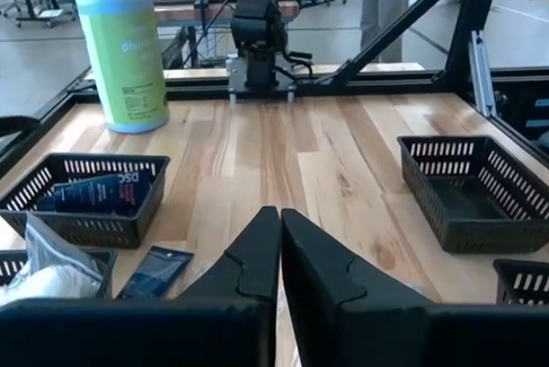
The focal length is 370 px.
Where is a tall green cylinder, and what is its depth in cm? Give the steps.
Position in the image: (124, 57)
Endpoints: (90, 64), (160, 49)
Apparent size = sqrt((160 - 90)**2 + (64 - 49)**2) = 72 px
Real size ~ 10.6 cm
Distance from the camera = focal length * real size / apparent size = 370 * 10.6 / 72 = 54.5 cm
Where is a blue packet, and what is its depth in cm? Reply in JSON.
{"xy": [151, 273], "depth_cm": 32.5}
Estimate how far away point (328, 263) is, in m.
0.070
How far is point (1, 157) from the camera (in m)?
0.517
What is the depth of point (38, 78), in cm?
351.9
